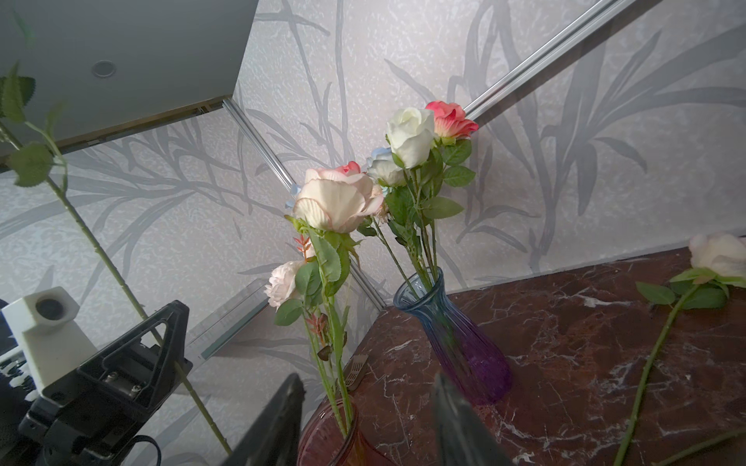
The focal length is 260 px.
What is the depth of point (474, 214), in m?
0.679
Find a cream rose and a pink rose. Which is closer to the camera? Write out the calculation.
Cream rose: at (410, 133), depth ≈ 26.1 cm
Pink rose: at (454, 127), depth ≈ 41.2 cm
Comparison: 26.1 < 41.2
Closer to the camera: cream rose
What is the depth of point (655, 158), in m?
0.442
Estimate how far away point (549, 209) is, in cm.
57.2
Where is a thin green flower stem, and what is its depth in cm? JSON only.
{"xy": [654, 352], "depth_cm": 35.0}
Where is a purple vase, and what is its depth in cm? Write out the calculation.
Position in the image: (472, 361)
Opposite edges: (435, 352), (474, 323)
Span in the image = sqrt((474 - 435)^2 + (352 - 323)^2) = 49 px
Actual span ≈ 8.3 cm
Depth = focal length * actual span / span in the image = 260 * 8.3 / 49 = 44.0 cm
